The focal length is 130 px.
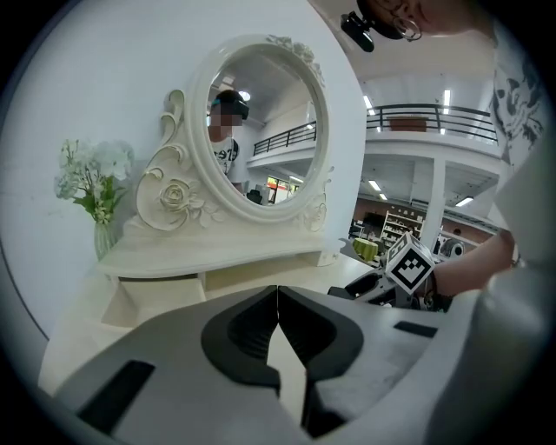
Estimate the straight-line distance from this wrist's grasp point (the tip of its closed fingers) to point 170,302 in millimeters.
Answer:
195

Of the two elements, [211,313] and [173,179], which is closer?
[211,313]

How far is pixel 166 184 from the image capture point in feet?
0.726

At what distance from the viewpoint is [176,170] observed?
0.228 meters

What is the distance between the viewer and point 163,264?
165mm

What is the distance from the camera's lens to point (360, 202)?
569.9 cm

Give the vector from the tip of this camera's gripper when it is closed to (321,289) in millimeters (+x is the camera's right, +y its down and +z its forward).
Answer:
(118, 136, 229)

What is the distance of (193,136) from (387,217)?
6.915 meters

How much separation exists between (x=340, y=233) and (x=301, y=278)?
0.631 m

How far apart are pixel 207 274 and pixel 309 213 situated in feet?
1.391

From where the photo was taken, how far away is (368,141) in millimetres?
2310

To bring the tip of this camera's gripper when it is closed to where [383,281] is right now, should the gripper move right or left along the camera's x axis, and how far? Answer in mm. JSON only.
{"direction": "right", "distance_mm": 196}

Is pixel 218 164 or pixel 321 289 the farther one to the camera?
pixel 321 289

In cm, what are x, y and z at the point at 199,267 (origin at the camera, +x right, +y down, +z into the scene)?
(-12.9, 7.3, 19.3)

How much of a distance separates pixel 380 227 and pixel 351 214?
5.749 metres

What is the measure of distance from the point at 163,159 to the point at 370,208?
22.794 ft

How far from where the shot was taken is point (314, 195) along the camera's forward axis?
514 millimetres

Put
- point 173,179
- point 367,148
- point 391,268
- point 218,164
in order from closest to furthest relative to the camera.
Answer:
1. point 391,268
2. point 173,179
3. point 218,164
4. point 367,148

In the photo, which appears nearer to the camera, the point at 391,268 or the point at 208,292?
the point at 391,268

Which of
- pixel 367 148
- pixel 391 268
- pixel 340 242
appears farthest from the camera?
pixel 367 148

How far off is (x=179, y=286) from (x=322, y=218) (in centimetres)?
56.5

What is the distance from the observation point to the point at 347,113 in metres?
0.581

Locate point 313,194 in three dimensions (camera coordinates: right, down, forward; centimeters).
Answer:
(14.2, -11.4, 50.3)

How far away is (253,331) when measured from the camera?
71 millimetres

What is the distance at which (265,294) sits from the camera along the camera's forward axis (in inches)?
3.60

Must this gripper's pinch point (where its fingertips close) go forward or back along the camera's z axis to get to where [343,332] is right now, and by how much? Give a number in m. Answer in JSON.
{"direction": "back", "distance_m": 0.063}

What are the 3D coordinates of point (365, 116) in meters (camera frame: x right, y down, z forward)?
(0.772, -0.941, 0.834)
